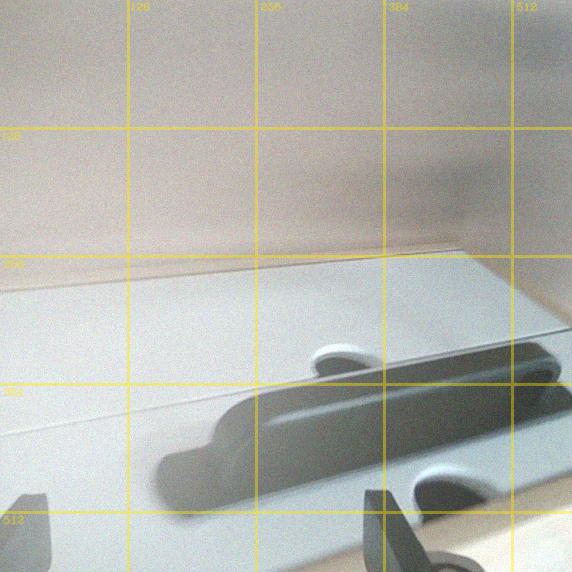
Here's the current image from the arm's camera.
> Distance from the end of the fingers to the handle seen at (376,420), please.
83 mm
